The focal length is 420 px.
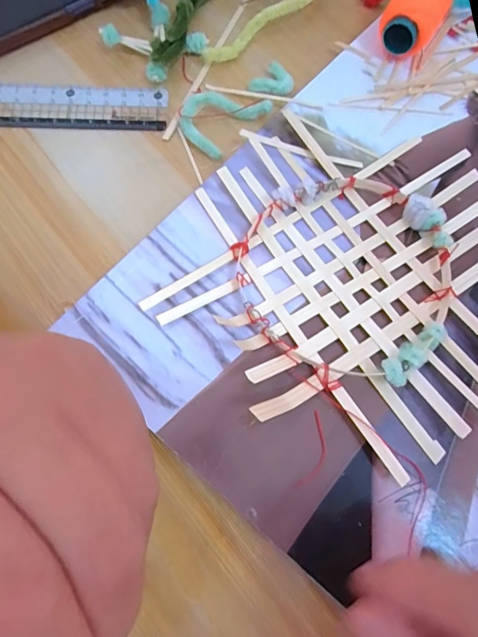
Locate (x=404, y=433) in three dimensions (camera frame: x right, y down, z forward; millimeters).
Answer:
(75, 52, 187)

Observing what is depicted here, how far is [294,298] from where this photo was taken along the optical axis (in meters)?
0.20

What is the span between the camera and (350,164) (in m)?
0.22

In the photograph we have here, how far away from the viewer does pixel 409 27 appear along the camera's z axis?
0.715ft

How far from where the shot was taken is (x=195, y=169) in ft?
0.76

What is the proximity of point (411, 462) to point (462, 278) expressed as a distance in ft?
0.30

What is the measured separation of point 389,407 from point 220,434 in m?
0.08

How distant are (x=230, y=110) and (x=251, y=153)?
34 millimetres

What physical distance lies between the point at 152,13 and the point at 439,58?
175mm

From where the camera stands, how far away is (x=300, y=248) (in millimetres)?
209

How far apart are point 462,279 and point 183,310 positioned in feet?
0.45

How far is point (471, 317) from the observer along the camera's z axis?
196 mm

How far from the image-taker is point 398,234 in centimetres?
21.3

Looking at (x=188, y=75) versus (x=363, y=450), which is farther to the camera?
(x=188, y=75)

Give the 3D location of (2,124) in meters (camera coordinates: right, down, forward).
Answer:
(-0.131, -0.108, 0.235)

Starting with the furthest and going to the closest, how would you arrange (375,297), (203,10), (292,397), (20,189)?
(203,10) → (20,189) → (375,297) → (292,397)

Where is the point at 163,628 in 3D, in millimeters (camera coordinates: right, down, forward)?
(-30, 124, 171)

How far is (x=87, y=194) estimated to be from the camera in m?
0.23

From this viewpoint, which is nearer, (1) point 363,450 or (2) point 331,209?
(1) point 363,450

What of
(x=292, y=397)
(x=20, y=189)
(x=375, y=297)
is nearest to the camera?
(x=292, y=397)

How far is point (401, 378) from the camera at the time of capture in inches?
7.08

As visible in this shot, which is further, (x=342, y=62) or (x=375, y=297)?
(x=342, y=62)

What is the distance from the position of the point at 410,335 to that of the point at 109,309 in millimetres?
142
